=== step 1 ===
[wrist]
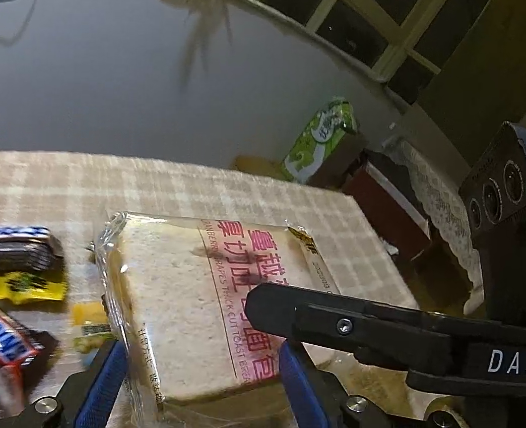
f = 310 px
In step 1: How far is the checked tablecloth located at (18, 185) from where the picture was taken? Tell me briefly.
That's 16.3 centimeters.
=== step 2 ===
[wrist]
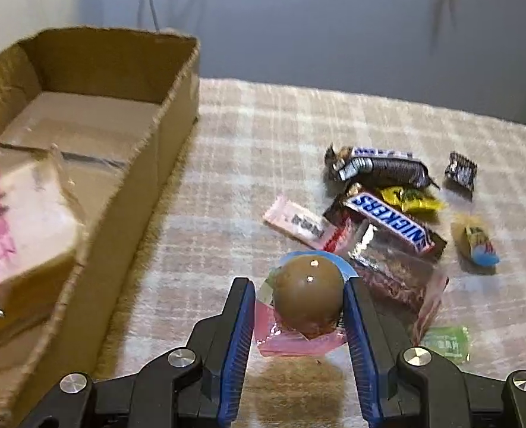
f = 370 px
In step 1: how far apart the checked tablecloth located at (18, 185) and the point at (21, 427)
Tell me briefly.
About 17.6 centimeters apart.
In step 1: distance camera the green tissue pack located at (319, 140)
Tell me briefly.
Its depth is about 79.6 centimeters.
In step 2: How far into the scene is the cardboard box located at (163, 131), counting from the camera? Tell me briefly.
It's about 16.5 centimeters away.
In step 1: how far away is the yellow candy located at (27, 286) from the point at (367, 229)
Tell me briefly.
Close to 37.8 centimeters.
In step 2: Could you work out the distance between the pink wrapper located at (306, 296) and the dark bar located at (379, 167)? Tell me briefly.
Somewhere around 12.3 centimeters.
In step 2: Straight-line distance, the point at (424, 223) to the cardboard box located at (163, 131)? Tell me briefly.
They're about 15.6 centimeters apart.
